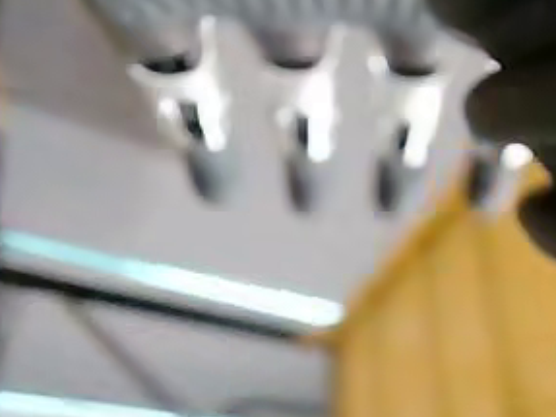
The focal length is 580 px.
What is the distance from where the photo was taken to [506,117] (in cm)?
6.5

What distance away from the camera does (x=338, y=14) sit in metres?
0.13

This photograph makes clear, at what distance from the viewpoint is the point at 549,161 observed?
66mm

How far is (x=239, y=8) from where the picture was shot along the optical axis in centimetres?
12.9

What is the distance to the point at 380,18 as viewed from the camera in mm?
129

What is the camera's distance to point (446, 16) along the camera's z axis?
0.238 feet

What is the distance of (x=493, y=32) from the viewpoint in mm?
66

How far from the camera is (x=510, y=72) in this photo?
6.4 centimetres
